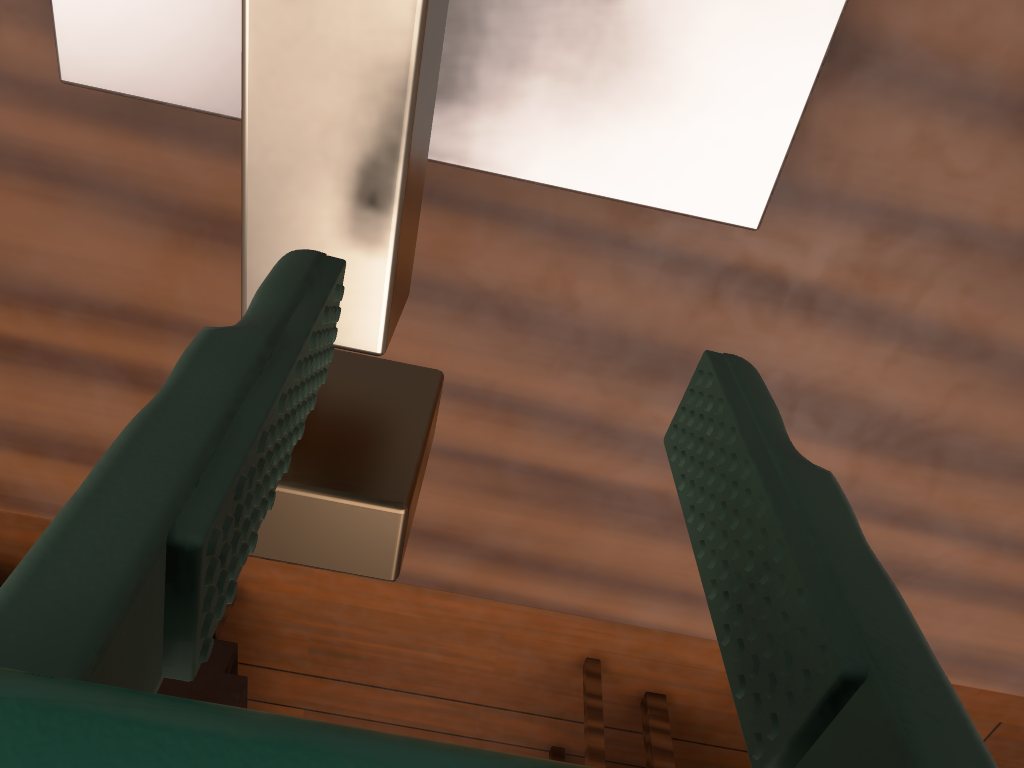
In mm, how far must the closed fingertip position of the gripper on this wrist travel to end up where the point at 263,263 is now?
60

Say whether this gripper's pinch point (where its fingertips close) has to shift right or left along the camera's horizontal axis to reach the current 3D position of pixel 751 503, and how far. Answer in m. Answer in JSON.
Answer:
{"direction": "right", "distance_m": 0.033}

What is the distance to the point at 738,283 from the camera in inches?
13.61

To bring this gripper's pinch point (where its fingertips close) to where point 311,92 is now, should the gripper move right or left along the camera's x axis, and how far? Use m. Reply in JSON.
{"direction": "left", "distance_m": 0.039}

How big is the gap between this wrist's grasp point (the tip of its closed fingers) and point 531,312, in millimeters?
216

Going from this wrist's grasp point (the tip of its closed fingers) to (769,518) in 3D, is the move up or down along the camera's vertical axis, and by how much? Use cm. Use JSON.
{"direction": "down", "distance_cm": 2.7}

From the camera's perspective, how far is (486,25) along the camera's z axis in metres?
0.269

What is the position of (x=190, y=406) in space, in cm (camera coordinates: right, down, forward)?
(-3.7, 0.3, 8.6)

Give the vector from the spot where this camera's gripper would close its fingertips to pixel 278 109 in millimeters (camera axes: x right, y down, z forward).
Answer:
(-46, -45, 0)

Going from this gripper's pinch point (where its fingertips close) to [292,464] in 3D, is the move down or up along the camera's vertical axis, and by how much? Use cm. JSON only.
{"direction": "down", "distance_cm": 2.7}

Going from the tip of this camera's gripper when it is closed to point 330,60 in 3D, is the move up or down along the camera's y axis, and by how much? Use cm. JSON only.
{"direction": "up", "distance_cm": 5.2}

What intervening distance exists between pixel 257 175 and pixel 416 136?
1.31 inches

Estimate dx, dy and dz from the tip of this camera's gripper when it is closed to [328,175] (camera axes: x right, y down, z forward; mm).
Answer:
(-38, -33, 7)

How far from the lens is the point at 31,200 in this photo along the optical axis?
1.130 ft

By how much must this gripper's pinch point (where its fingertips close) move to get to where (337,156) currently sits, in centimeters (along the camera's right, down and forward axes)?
(-3.6, -3.7, 0.4)

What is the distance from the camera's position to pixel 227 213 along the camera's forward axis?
342 millimetres

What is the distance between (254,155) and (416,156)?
3.3cm

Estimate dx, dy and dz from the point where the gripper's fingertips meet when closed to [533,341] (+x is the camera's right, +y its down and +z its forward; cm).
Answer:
(1.0, -1.2, 22.2)

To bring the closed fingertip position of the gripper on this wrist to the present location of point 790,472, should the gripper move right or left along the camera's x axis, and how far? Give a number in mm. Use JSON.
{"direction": "right", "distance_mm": 39}

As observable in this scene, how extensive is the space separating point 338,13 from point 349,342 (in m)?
0.069
